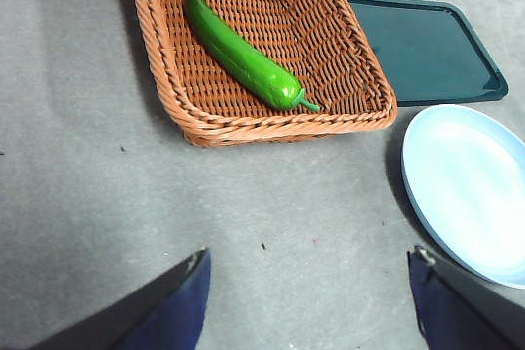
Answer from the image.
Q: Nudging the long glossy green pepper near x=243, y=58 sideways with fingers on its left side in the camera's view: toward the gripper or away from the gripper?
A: Toward the gripper.
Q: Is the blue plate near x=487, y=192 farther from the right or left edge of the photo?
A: Left.
